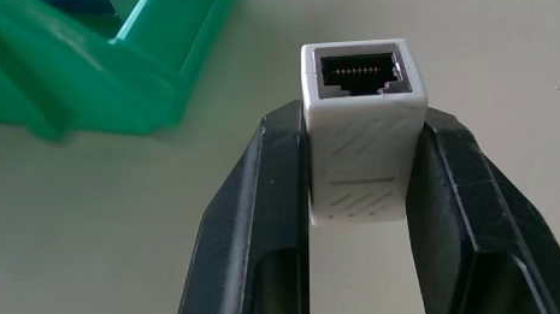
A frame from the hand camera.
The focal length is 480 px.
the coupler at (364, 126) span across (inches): 0.8
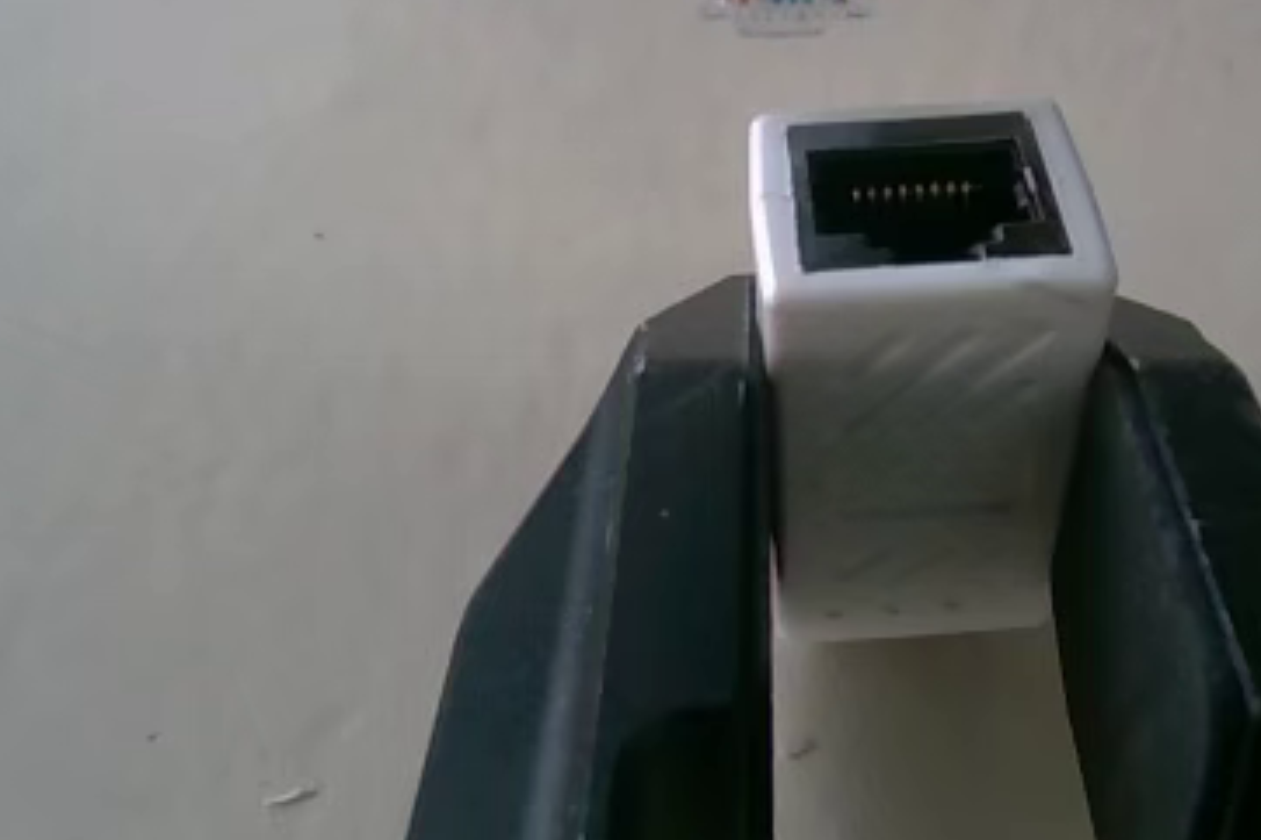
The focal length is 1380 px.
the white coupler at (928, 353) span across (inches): 0.8
